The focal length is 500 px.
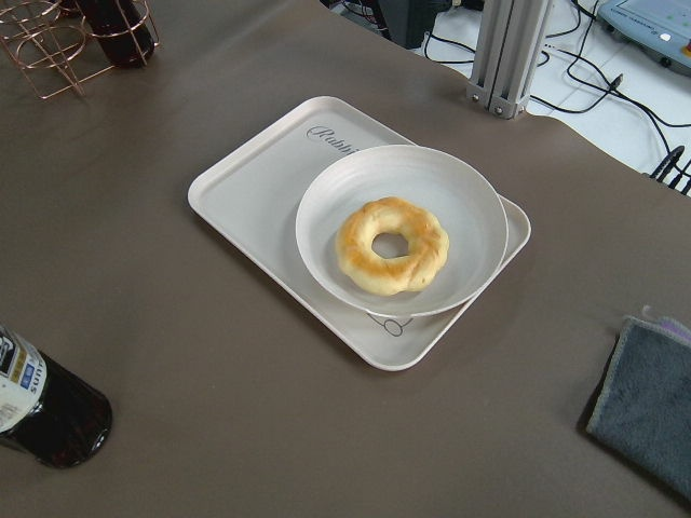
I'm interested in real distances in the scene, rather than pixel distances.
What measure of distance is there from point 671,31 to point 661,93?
0.114 metres

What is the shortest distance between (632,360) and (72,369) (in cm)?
47.5

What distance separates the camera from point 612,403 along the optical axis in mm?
385

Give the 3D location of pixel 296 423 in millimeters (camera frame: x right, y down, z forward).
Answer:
(-40, 134, 401)

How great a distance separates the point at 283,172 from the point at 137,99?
24.0 centimetres

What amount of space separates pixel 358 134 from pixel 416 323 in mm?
247

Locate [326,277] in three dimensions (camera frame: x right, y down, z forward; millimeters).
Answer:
(-19, 19, 460)

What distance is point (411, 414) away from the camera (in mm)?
400

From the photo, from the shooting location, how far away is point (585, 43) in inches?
32.12

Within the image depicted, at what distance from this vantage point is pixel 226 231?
1.667ft

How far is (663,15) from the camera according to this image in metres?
0.799

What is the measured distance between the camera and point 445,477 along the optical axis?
14.70 inches

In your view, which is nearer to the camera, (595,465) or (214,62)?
(595,465)

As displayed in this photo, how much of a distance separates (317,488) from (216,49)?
0.579 m

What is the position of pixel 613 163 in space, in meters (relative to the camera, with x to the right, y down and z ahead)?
(0.286, -0.101, 0.533)

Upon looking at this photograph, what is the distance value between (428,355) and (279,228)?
7.75 inches

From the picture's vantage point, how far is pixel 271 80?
643 millimetres

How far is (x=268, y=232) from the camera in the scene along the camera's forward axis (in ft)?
1.662

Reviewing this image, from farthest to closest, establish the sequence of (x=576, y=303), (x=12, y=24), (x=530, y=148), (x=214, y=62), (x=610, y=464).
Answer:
(x=12, y=24)
(x=214, y=62)
(x=530, y=148)
(x=576, y=303)
(x=610, y=464)

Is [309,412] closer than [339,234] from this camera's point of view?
Yes

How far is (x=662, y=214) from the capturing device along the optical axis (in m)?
0.495

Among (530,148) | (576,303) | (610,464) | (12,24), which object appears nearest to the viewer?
(610,464)

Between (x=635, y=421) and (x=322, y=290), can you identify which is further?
(x=322, y=290)
